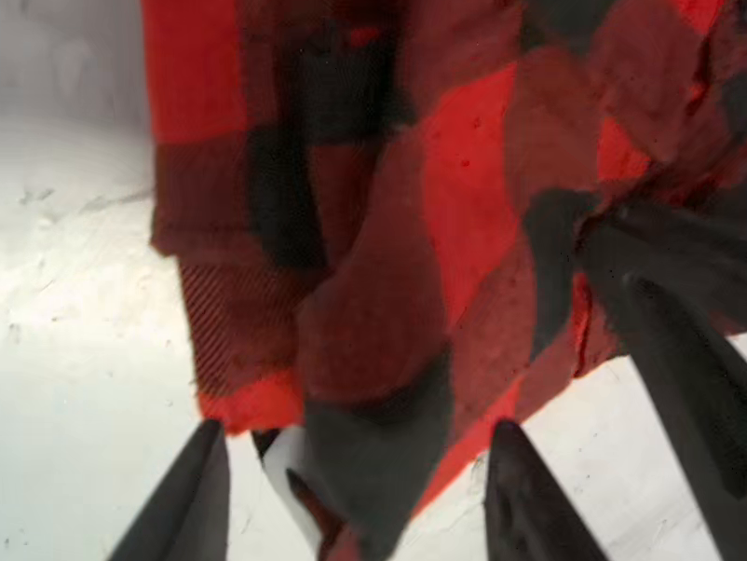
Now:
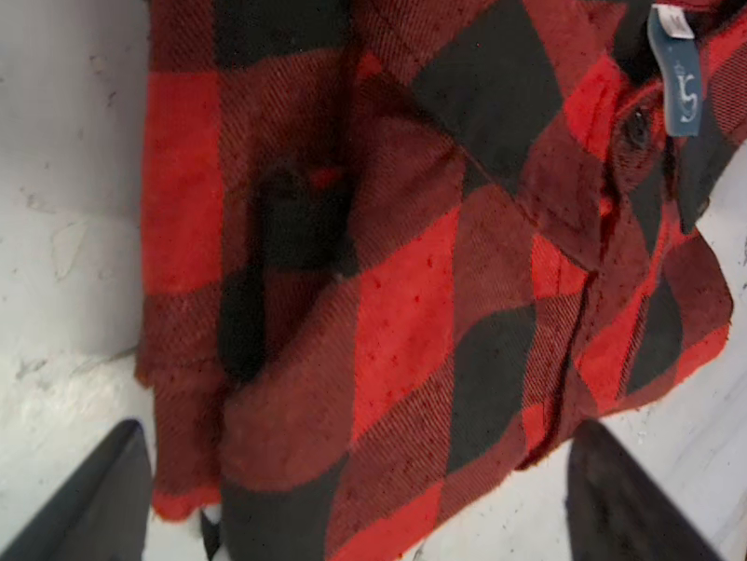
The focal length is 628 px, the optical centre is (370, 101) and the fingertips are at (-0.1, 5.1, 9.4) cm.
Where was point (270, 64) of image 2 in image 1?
out of view
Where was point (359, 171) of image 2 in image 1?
[398, 12]
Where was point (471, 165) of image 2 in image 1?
[532, 18]
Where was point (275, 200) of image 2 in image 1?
[311, 58]
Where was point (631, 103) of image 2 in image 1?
out of view
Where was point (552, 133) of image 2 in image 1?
out of view
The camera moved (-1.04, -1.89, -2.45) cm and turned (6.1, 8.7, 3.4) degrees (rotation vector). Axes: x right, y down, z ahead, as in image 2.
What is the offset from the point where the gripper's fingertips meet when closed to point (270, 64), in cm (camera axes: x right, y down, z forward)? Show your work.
Same point in image 1: out of view, so can't triangulate
Depth by eye ≈ 12.5 cm
Right of the camera = (x − centre x) × depth ÷ focal length = (270 − 370) × 12.5 ÷ 628 = -2.0 cm
Down from the camera = (y − centre y) × depth ÷ focal length = (64 − 101) × 12.5 ÷ 628 = -0.7 cm
Offset = (right, down, depth) − fingertips = (-2.0, -0.7, 12.5) − (-0.1, 5.1, 9.4) = (-1.9, -5.8, 3.1) cm
Between the fingers? no
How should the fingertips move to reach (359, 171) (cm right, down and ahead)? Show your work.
Same point in image 1: (398, 12)
Lens distortion: small, but non-square pixels can throw off triangulation
Depth by eye ≈ 13.8 cm
Right of the camera ≈ -0.3 cm
Down from the camera ≈ 1.4 cm
Offset = (right, down, depth) − fingertips = (-0.3, 1.4, 13.8) − (-0.1, 5.1, 9.4) = (-0.2, -3.7, 4.4) cm
Between the fingers? no
